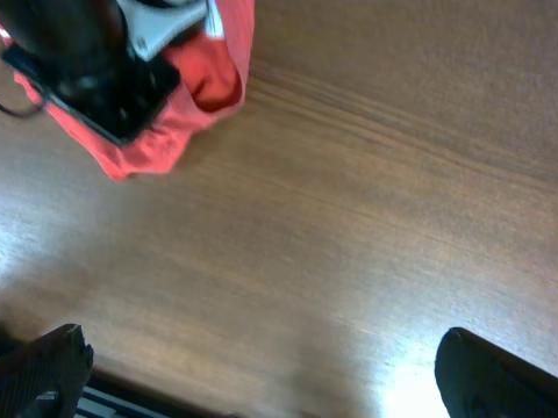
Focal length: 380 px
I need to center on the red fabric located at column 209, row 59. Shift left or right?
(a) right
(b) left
b
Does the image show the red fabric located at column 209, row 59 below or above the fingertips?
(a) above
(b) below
a
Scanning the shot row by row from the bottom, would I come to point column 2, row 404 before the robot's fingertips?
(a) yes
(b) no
a
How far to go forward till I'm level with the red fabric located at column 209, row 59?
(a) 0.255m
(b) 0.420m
a
